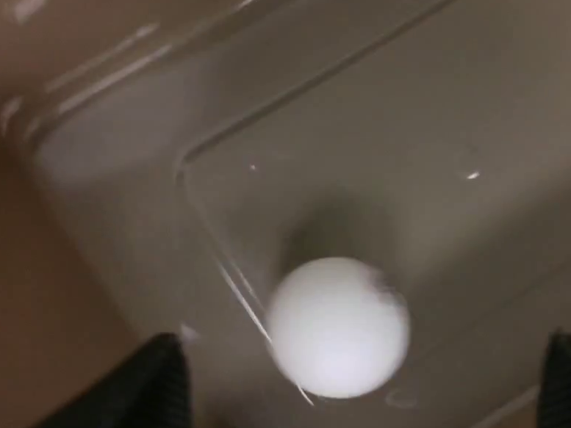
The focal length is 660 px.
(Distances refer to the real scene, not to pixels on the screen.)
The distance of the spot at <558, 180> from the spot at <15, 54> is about 7 inches.
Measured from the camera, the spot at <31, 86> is 8 inches away.
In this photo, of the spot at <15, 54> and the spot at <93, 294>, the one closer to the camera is the spot at <15, 54>.
